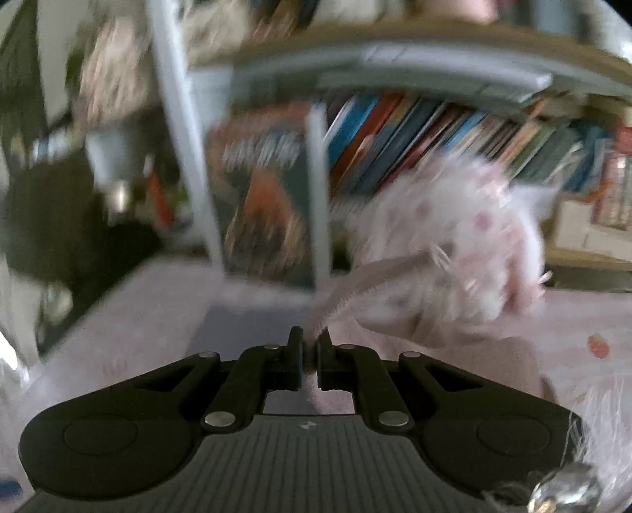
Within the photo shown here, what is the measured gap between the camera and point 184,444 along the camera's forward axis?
45 millimetres

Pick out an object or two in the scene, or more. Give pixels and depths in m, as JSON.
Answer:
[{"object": "pink plush toy", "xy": [454, 245], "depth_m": 0.266}]

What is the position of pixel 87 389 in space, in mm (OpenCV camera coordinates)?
(-283, 164, 278)

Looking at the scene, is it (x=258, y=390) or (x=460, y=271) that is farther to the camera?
(x=460, y=271)

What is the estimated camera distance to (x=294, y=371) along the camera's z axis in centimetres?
8.6

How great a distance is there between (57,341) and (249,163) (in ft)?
1.449

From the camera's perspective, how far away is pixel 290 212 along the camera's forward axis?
35.7cm

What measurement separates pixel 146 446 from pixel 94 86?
588 mm

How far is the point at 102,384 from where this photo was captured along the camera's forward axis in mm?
287

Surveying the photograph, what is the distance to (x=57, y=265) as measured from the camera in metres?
0.414

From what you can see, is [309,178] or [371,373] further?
[309,178]

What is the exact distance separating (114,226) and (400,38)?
62.9 centimetres

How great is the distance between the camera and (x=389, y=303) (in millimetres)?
329

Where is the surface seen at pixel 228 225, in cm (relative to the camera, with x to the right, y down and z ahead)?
(-11.4, -5.5, 42.2)

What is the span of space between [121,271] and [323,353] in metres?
0.540

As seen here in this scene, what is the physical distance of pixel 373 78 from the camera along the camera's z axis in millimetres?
308

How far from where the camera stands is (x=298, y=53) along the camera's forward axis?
35.2cm

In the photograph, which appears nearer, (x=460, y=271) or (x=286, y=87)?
(x=460, y=271)
